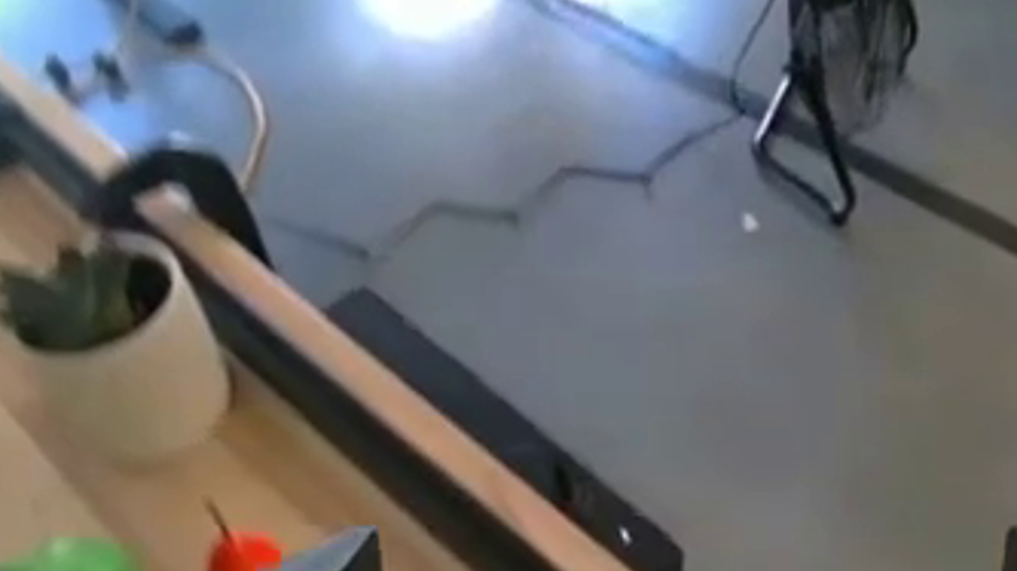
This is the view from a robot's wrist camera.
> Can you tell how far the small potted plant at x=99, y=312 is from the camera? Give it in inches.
The small potted plant at x=99, y=312 sits about 16.4 inches away.
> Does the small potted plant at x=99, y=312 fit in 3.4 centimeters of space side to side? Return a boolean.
False
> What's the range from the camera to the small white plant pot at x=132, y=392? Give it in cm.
That's 42.0 centimeters.
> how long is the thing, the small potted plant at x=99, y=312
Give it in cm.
My estimate is 9.9 centimeters.
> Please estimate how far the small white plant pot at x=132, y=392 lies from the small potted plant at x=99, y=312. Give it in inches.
Roughly 1.4 inches in a straight line.
